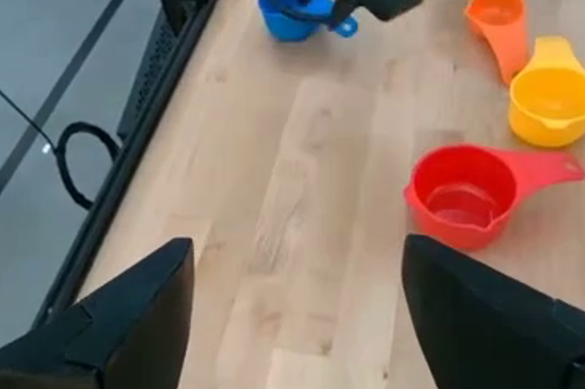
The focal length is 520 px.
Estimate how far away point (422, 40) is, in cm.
61.9
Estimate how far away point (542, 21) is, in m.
0.595
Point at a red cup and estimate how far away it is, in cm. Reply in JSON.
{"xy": [472, 180], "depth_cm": 47.0}
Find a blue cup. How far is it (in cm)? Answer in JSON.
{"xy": [282, 30], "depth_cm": 65.6}
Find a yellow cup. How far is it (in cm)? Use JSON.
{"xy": [558, 96], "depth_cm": 49.0}
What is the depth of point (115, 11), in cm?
249.3
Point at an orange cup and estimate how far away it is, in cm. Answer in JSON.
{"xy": [495, 11], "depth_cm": 58.5}
